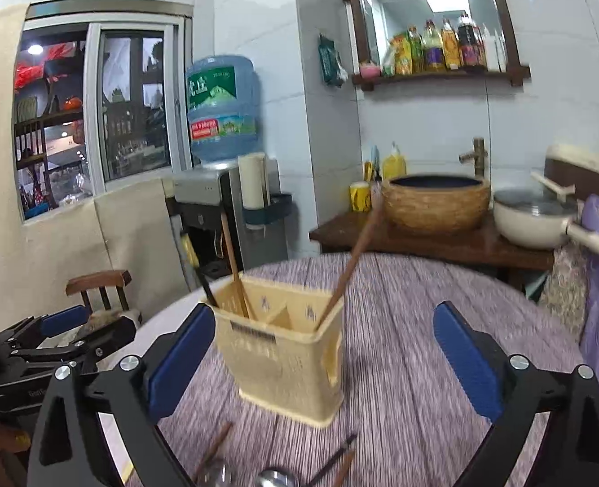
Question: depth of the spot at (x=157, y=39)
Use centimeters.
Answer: About 85.7 centimeters.

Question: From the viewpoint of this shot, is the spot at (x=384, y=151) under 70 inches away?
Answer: Yes.

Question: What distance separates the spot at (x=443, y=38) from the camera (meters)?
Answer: About 0.733 meters.

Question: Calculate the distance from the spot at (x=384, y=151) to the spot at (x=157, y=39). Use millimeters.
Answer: About 1178 millimeters.

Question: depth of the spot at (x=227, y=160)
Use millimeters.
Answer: About 938 millimeters.

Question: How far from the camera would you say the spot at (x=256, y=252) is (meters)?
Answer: About 1.008 meters.

